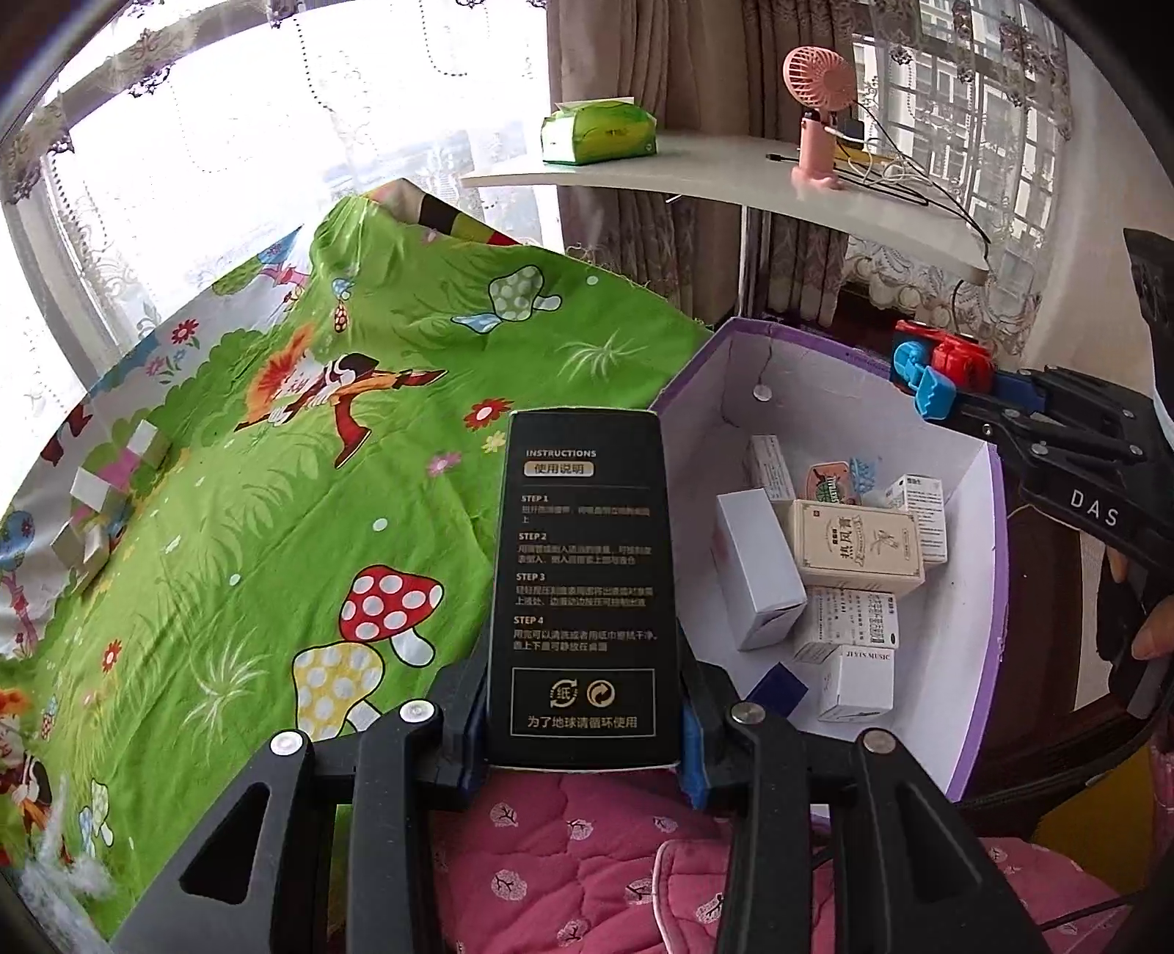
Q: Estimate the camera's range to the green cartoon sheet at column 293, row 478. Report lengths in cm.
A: 29.9 centimeters.
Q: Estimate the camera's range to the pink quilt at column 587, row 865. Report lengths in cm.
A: 17.1 centimeters.
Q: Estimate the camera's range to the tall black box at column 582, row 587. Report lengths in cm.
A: 9.1 centimeters.
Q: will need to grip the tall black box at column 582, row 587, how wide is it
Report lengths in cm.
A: 3.7 centimeters.
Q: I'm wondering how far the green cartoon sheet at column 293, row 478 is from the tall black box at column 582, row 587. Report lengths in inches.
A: 12.1 inches.
